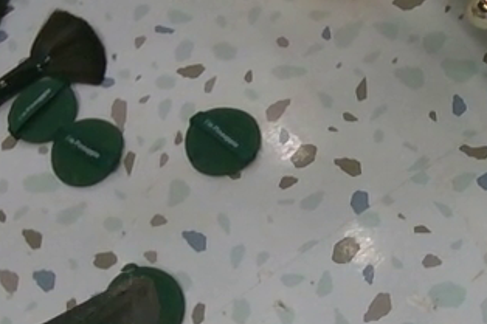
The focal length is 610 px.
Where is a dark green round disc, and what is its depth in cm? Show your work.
Pixel: (222, 134)
Edges: (185, 142), (261, 142)
Size in the image = 261 - 185 = 76 px
Actual size: about 5.2 cm
Distance = focal length * actual size / size in the image = 610 * 5.2 / 76 = 41.7 cm
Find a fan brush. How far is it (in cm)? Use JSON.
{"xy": [67, 48], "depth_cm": 44.5}
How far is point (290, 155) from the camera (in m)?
0.40
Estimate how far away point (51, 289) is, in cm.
39.2
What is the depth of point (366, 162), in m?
0.39
